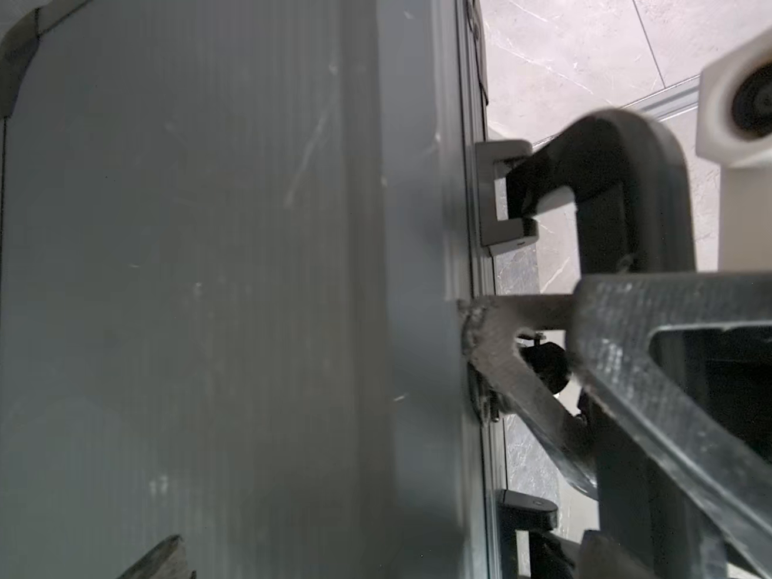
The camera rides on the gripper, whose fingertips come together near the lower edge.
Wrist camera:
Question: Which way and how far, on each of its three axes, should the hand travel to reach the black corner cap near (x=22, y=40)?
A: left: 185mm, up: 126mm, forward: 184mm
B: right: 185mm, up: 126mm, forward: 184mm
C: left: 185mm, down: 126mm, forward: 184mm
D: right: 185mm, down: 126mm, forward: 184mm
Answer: A: left: 185mm, up: 126mm, forward: 184mm

